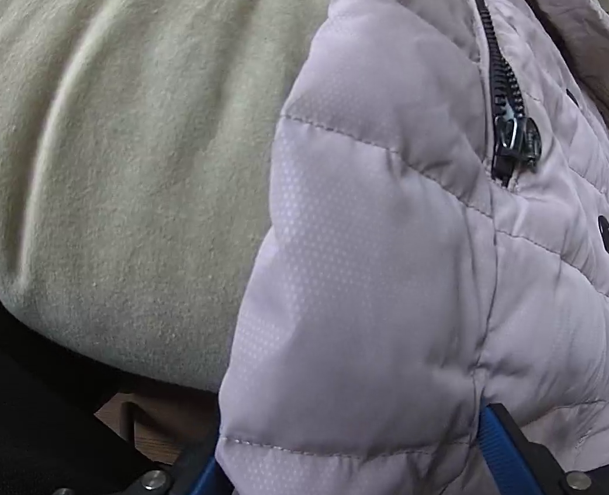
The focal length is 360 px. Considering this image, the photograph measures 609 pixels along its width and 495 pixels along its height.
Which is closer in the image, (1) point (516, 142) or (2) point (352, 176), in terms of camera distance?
(2) point (352, 176)

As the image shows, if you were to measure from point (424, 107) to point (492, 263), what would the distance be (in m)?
0.05

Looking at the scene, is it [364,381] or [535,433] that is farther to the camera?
[535,433]

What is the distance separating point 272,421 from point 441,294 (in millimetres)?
48

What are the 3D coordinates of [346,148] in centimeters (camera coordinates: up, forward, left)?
(2.1, 7.3, -0.8)

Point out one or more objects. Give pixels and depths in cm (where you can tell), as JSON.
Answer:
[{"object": "mauve quilted puffer jacket", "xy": [423, 269], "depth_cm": 7.7}, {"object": "beige bed", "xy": [101, 128]}]

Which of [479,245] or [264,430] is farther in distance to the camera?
[479,245]

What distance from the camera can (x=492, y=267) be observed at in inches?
3.56

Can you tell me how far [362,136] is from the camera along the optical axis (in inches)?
2.96

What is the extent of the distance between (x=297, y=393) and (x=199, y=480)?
3.3cm

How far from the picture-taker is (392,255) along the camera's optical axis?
0.240ft

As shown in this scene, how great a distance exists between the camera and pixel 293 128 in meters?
0.07

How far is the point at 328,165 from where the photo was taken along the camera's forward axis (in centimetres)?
7.1

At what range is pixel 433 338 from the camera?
0.255 feet

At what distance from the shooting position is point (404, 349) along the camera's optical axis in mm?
74

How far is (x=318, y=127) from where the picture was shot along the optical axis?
7.3 centimetres

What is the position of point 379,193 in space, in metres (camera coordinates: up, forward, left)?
(0.011, 0.073, -0.015)
